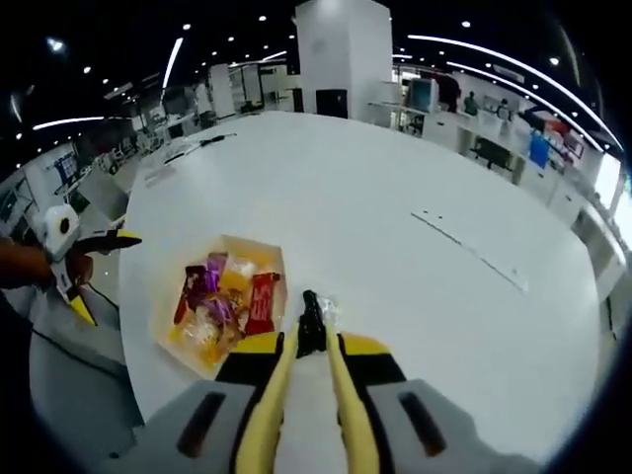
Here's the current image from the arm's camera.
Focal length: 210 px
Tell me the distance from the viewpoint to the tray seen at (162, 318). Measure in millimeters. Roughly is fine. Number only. 222
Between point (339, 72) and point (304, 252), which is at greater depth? point (339, 72)
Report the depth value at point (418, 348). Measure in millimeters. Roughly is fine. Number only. 202
